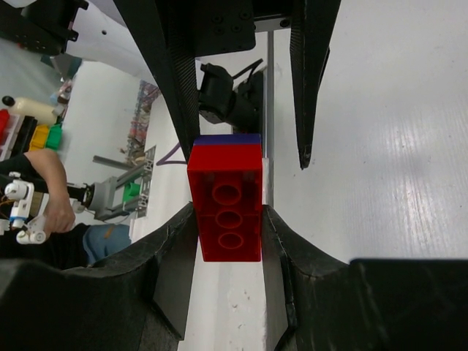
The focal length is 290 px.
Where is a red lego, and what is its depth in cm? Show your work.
Pixel: (224, 162)
Edges: (192, 198), (261, 198)
Size in the image = 261 - 192 = 69 px
Real size ≈ 3.0 cm
Distance = focal length * real size / size in the image = 290 * 3.0 / 69 = 12.6 cm
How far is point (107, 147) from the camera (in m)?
2.21
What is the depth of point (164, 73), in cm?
12.4
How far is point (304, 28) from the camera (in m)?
0.11
